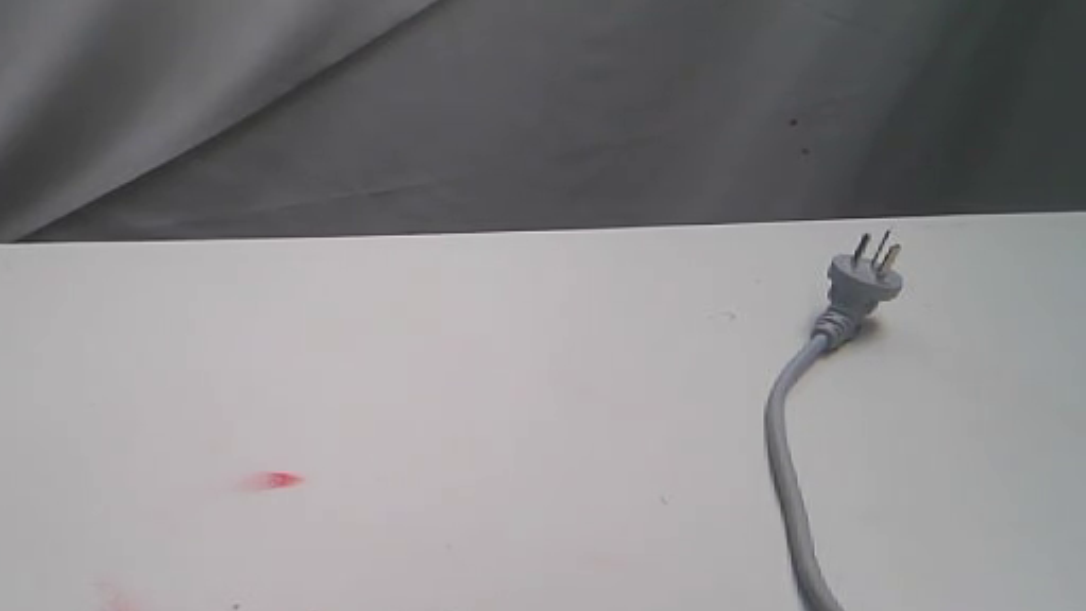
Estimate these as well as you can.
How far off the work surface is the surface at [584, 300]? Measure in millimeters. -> 0mm.
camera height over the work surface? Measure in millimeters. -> 267mm.
